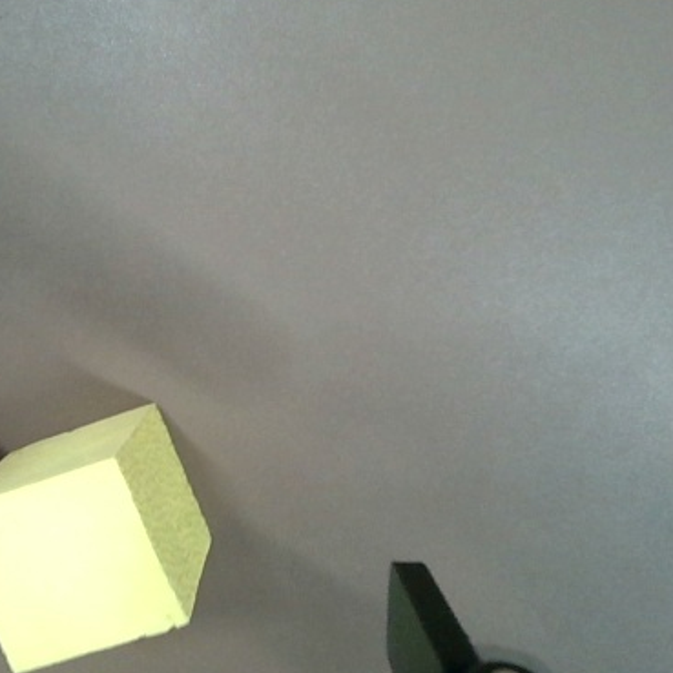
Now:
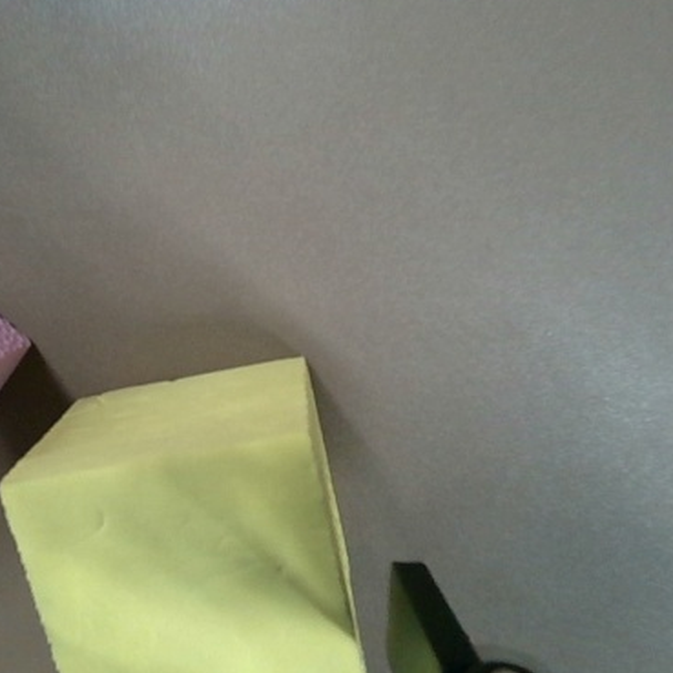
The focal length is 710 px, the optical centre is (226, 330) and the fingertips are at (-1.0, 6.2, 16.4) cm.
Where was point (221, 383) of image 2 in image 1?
[96, 429]
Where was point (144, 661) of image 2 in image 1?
[49, 615]
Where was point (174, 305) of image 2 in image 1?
[65, 380]
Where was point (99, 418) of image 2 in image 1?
[15, 463]
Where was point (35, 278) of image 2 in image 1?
out of view
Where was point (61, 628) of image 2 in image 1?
out of view
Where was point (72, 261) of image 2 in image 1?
out of view
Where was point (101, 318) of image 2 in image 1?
[18, 394]
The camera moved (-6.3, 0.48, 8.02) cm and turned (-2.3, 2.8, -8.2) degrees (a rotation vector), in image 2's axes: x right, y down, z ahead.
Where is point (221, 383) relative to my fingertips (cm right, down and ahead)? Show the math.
Same point in image 1: (96, 429)
Lens distortion: small
With the camera's turn undone = (96, 429) rotated by (2.3, -2.8, 8.2) degrees = (50, 379)
Disparity in x = 50 - 221 = -171 px
Pixels from centre = 50 - 226 = -176 px
Depth = (focal length × move right - pixels from centre × move ahead) / disparity = (710 × (-6.3) - (-176) × 8.02) / (-171) = (-4473 - (-1411.52)) / (-171) = -3061.48 / (-171) = 17.9 cm
Right of the camera = (x - centre x) × depth / focal length = (221 - 226) × 17.9 / 710 = -0.1 cm
Down from the camera = (y - centre y) × depth / focal length = (383 - 330) × 17.9 / 710 = 1.3 cm
From the fingertips = (right, down, depth) - fingertips = (-0.1, 1.3, 17.9) - (-1.0, 6.2, 16.4) = (0.9, -4.9, 1.5) cm
Between the fingers? no
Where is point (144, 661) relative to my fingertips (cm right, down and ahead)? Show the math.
Same point in image 1: (49, 615)
Lens distortion: small
With the camera's turn undone = (49, 615) rotated by (2.3, -2.8, 8.2) degrees = (-22, 556)
Disparity in x = -22 - 144 = -166 px
Pixels from centre = -22 - 226 = -248 px
Depth = (focal length × move right - pixels from centre × move ahead) / disparity = (710 × (-6.3) - (-248) × 8.02) / (-166) = (-4473 - (-1988.96)) / (-166) = -2484.04 / (-166) = 15.0 cm
Right of the camera = (x - centre x) × depth / focal length = (144 - 226) × 15.0 / 710 = -1.7 cm
Down from the camera = (y - centre y) × depth / focal length = (661 - 330) × 15.0 / 710 = 7.0 cm
From the fingertips = (right, down, depth) - fingertips = (-1.7, 7.0, 15.0) - (-1.0, 6.2, 16.4) = (-0.7, 0.8, -1.4) cm
Between the fingers? yes
